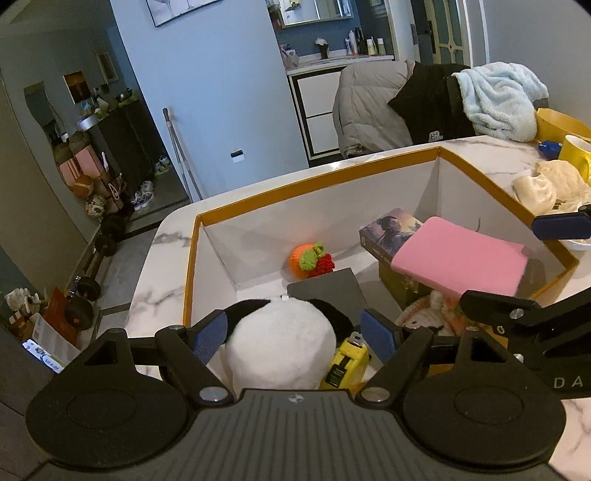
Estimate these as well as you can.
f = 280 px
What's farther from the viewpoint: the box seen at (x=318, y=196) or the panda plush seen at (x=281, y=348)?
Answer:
the box
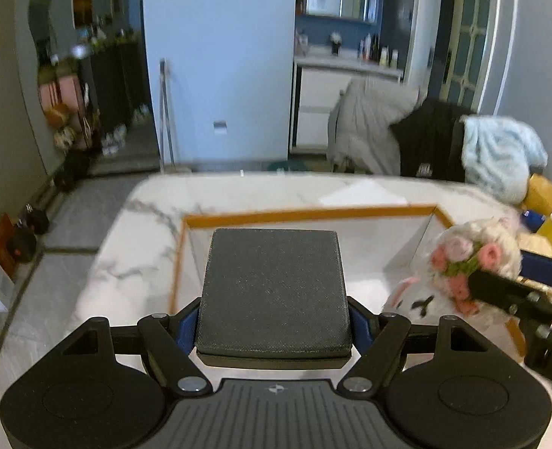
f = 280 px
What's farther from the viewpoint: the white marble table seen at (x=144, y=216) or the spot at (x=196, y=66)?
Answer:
the spot at (x=196, y=66)
